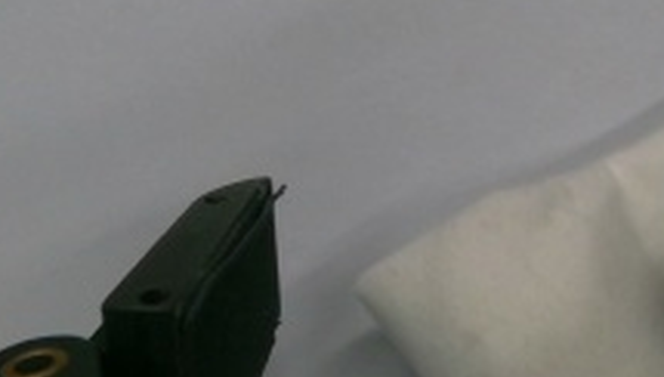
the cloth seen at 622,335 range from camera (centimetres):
8.9
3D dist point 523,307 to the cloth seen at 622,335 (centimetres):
1.4
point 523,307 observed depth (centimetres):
9.1
